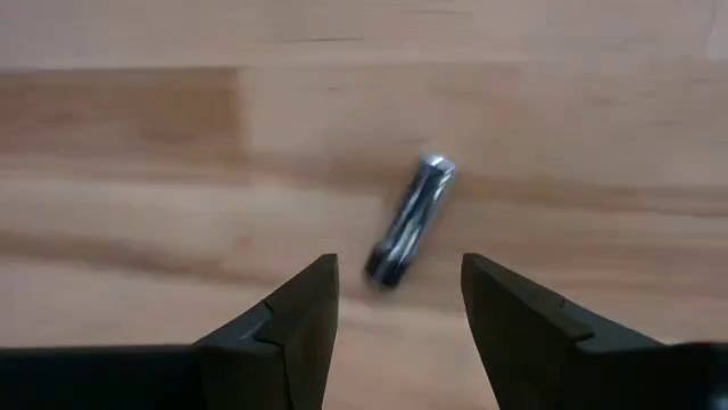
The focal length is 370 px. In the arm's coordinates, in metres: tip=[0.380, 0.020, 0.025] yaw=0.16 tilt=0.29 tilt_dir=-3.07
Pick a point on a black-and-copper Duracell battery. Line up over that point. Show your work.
Black-and-copper Duracell battery: pixel (395, 249)
Going straight down, the gripper lands at: (419, 238)
Offset right in the picture ≈ -0.009 m
Offset up in the picture ≈ -0.006 m
Picture right, in the arm's axes = (cos(yaw), sin(yaw)) = (cos(0.16), sin(0.16)) = (0.987, 0.159)
Picture up, in the arm's axes = (-sin(yaw), cos(yaw)) = (-0.159, 0.987)
Move = offset right × picture right + offset up × picture up = -0.009 × (0.987, 0.159) + (-0.006) × (-0.159, 0.987) = (-0.008, -0.007) m
Goal = tip + move = (0.380, 0.020) + (-0.008, -0.007) = (0.372, 0.013) m
Length of the move = √((-0.008)² + (-0.007)²) = 0.011 m
Lined up before the move (within 0.02 m)? 0.011 < 0.02, so yes
